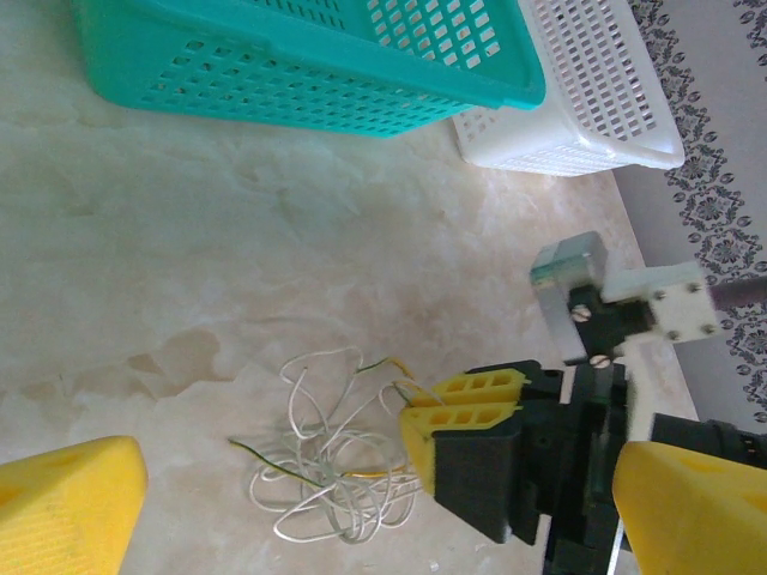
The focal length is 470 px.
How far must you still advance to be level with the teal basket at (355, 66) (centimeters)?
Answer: around 12.7 cm
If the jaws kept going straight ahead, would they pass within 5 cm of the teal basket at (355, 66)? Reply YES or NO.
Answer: NO
